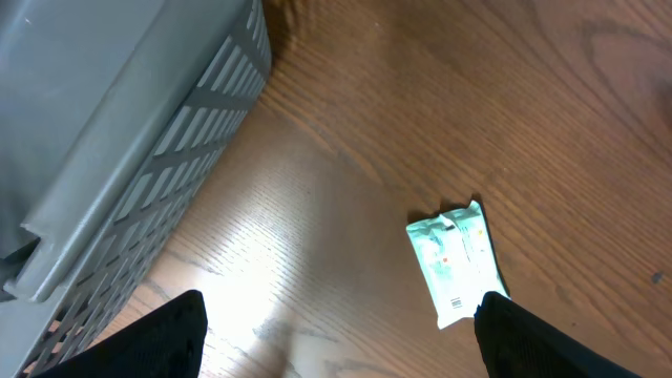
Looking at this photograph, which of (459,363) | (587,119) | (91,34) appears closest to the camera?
(91,34)

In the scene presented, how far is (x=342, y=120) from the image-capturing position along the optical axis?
36.6cm

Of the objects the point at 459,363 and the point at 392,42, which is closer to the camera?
the point at 392,42

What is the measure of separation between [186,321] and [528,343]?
8.1cm

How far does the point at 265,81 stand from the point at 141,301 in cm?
29.0

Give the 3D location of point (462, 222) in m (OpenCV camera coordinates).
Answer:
(0.132, 0.035, 0.364)

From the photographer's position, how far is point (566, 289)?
0.40 metres

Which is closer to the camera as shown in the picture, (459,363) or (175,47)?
(175,47)

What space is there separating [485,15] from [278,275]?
36.0 centimetres

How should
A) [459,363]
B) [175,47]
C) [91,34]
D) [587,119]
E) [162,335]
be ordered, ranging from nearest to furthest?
[162,335] → [175,47] → [91,34] → [587,119] → [459,363]

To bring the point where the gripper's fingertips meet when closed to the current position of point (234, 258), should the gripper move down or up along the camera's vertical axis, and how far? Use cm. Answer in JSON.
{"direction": "down", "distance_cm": 4.5}

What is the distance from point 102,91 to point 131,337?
0.36 m

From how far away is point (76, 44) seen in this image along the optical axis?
33.7 centimetres

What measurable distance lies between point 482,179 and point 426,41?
0.16 meters

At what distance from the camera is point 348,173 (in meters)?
0.37

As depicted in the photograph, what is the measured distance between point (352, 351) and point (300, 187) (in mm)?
207

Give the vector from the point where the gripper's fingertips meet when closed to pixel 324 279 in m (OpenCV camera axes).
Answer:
(-0.015, 0.070, 0.297)

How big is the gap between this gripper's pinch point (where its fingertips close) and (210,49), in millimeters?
96

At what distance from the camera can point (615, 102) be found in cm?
36.8

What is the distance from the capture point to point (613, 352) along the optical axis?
1.355 feet

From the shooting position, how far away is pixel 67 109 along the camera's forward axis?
34.5 cm

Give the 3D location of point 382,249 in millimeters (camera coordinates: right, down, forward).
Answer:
(50, 68, 388)

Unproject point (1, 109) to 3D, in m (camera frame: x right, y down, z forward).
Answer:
(-0.341, -0.081, 0.343)

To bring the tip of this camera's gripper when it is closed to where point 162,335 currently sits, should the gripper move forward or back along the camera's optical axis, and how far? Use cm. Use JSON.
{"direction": "back", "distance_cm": 1.9}

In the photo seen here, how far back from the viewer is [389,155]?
0.37 m

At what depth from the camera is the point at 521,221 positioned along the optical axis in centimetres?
38.6

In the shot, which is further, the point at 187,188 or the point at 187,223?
the point at 187,223
